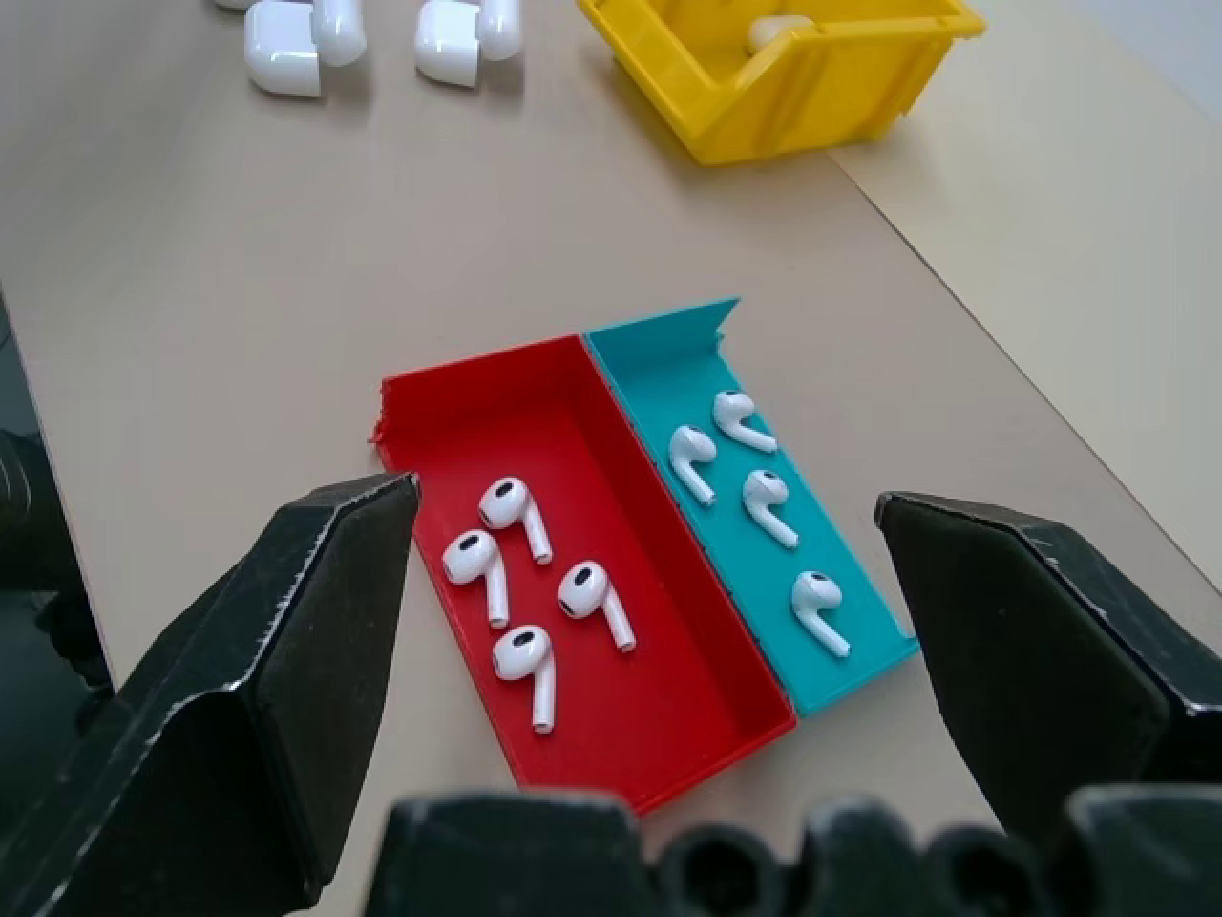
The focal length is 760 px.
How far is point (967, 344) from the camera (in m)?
0.360
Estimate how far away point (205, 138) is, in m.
0.310
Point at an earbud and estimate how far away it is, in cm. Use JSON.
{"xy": [524, 650], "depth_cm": 21.4}
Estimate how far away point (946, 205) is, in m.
0.420
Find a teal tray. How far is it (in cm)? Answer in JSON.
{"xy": [663, 367], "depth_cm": 29.8}
